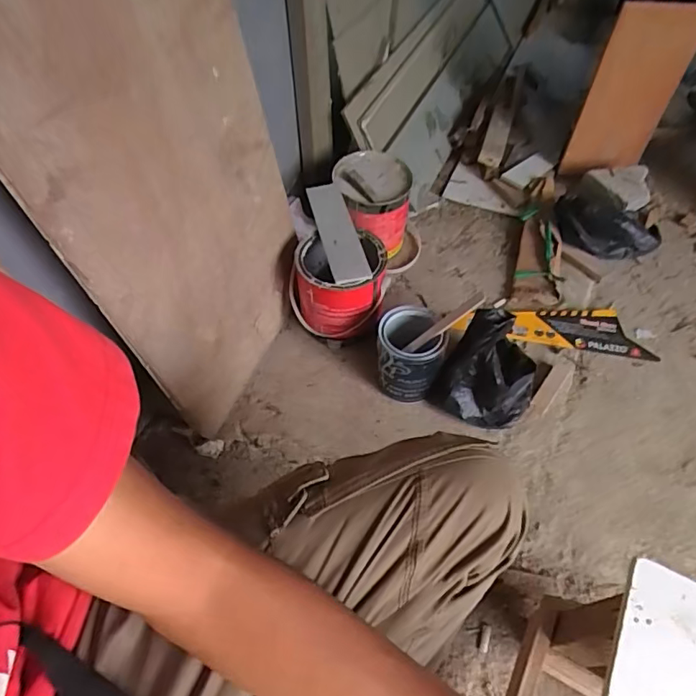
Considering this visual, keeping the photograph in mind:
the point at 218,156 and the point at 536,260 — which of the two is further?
the point at 536,260

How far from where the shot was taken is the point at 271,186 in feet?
2.626

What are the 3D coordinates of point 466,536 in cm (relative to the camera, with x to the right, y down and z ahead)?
(9.2, 14.7, 40.1)

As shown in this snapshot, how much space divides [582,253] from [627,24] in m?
0.404

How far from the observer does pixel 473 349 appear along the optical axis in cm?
79.9

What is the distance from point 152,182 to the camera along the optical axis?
578 mm

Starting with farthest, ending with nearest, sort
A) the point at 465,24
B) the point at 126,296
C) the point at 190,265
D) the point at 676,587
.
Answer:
the point at 465,24 → the point at 190,265 → the point at 126,296 → the point at 676,587

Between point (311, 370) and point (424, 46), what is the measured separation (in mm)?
1120

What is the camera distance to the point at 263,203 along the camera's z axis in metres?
0.792

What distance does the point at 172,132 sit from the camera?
0.595m

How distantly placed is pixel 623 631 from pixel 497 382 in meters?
0.372

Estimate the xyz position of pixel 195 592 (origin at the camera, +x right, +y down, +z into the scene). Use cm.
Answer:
(-9.0, 14.4, 30.3)

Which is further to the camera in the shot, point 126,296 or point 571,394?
point 571,394

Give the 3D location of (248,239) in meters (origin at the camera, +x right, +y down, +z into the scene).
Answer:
(-0.152, -0.165, 0.786)

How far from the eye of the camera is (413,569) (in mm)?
397

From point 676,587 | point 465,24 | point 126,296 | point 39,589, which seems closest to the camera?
point 39,589

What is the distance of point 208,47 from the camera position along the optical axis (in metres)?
0.625

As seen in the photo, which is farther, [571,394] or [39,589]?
[571,394]

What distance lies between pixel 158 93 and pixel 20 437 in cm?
46.8

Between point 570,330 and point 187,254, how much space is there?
0.678 meters

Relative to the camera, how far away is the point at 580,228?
1.034m

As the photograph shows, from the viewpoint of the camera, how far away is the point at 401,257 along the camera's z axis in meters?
1.079

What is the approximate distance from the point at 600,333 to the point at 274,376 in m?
0.591
